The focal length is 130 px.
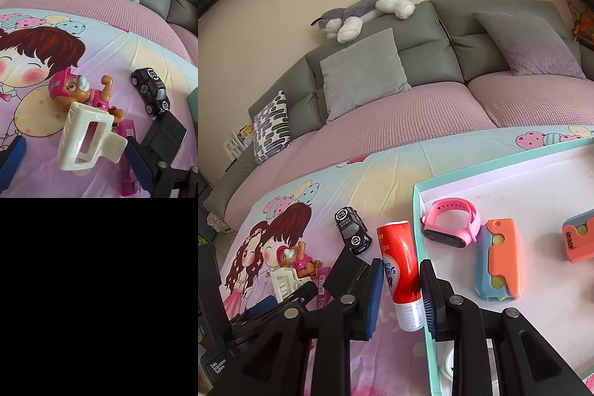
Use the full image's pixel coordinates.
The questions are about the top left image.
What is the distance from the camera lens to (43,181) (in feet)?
0.300

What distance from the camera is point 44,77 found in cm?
14.9

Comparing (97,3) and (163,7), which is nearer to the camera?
(97,3)

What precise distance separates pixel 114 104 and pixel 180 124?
3.32 inches

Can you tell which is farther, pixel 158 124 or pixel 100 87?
pixel 100 87

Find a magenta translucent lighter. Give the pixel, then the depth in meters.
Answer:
(128, 171), 0.110 meters

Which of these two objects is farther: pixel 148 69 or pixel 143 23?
pixel 143 23

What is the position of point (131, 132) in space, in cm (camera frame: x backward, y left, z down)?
(-13.3, -3.4, 3.5)

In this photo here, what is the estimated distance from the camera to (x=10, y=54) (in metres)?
0.152

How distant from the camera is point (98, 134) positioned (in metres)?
0.102

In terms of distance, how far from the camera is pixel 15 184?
0.081 meters

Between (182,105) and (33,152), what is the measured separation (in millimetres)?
222

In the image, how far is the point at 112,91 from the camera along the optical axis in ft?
0.536

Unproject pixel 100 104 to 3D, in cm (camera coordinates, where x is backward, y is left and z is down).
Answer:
(-12.6, -0.1, 0.5)

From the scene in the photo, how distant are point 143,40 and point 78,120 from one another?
0.264 meters

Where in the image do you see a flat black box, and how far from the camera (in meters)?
[165,136], 0.122 meters

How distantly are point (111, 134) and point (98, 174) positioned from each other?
1.68 inches

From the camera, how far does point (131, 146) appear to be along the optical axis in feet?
0.322

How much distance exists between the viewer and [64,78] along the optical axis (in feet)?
0.382

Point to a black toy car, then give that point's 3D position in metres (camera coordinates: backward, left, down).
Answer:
[150,90], at (-0.160, -0.065, -0.010)
